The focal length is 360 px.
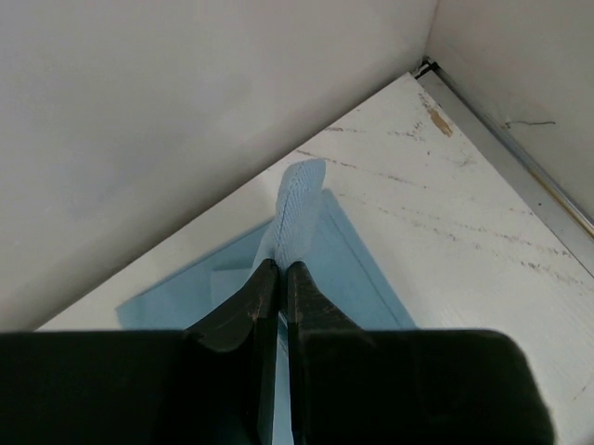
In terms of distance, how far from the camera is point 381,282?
0.989 ft

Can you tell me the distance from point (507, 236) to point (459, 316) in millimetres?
78

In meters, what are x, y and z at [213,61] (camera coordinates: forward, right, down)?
(0.213, -0.051, -0.098)

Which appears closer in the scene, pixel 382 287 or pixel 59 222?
pixel 59 222

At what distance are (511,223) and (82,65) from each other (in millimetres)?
318

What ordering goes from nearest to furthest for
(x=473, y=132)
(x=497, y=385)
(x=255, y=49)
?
(x=497, y=385)
(x=255, y=49)
(x=473, y=132)

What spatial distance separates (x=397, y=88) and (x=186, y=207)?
8.90 inches

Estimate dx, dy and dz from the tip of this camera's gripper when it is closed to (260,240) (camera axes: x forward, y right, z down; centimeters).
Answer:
(17.3, -2.9, -0.5)

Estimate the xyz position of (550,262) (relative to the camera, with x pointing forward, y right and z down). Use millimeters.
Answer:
(292, 204, 28)

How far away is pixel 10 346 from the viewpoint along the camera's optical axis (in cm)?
3.3

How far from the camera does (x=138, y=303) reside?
32.4 centimetres

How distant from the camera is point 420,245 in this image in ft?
1.00

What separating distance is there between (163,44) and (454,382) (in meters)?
0.21

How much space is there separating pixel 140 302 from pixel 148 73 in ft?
0.68

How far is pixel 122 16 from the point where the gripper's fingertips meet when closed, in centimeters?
13.4

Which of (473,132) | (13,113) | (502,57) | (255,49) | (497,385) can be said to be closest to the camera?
(497,385)

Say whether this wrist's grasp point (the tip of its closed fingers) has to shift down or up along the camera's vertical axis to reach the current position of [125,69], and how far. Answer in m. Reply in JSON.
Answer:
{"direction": "up", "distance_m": 0.097}

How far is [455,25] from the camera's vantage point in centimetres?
28.9

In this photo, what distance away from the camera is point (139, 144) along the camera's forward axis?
0.24 meters

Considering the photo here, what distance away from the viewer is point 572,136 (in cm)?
25.9

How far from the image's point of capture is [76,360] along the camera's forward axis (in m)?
0.03

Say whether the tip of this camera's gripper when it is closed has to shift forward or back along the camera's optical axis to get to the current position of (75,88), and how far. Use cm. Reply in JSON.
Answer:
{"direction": "forward", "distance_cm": 2.8}

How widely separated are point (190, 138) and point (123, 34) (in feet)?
0.31

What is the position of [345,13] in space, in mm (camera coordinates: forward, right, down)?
(242, 31, -144)

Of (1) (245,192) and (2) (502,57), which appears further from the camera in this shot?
(1) (245,192)

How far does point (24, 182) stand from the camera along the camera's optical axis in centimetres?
20.8
